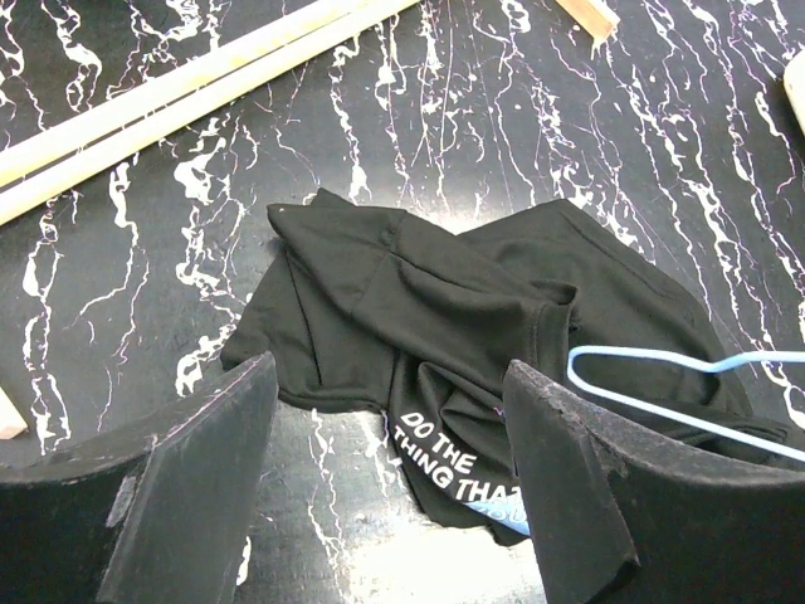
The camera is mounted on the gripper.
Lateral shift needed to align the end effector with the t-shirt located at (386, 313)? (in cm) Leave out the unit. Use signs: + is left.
0.4
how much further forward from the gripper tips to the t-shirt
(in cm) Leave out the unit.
12.8
